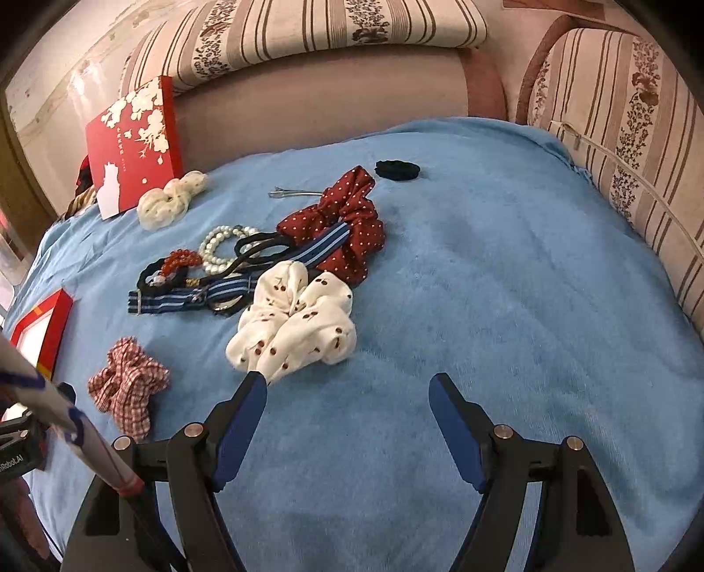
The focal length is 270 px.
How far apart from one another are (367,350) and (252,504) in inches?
4.84

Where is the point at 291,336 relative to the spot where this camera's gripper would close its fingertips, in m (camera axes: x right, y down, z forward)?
(-0.029, -0.020, 0.004)

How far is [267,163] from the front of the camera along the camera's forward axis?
37.1 centimetres

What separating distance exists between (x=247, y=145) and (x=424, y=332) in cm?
46.8

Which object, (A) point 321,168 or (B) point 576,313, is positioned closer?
(B) point 576,313

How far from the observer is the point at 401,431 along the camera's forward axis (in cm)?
13.8

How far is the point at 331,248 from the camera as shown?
0.194 m

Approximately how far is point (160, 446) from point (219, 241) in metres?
0.238

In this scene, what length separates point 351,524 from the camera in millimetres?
109

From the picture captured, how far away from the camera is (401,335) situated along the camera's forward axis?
17.4 centimetres

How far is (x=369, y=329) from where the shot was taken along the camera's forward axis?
0.180 metres

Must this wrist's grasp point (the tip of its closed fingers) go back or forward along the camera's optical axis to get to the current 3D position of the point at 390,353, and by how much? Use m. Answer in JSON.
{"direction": "forward", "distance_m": 0.038}

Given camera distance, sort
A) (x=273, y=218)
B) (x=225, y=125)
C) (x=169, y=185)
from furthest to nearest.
(x=225, y=125)
(x=169, y=185)
(x=273, y=218)

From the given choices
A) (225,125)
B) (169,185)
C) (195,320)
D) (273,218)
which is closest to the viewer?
(195,320)

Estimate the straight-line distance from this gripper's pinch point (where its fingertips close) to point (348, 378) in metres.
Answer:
0.035

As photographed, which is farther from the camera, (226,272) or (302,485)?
(226,272)

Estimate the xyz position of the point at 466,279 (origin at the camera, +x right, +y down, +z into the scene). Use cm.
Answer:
(8.8, -1.8, 18.7)

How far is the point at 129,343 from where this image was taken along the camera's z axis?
0.534ft

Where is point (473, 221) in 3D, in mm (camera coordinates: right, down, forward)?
(118, -77, 227)

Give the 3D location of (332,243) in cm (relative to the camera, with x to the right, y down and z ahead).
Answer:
(-1.1, -4.3, 19.4)

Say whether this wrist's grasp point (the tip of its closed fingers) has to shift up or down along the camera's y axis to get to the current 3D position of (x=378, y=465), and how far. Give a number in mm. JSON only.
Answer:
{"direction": "down", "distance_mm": 53}

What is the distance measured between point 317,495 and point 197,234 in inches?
11.20

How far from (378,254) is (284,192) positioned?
0.156 metres

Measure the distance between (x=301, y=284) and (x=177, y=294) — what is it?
4.97 inches

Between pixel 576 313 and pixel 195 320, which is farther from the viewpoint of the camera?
pixel 195 320

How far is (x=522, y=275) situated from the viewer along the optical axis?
0.609ft

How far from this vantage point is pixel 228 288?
8.19 inches
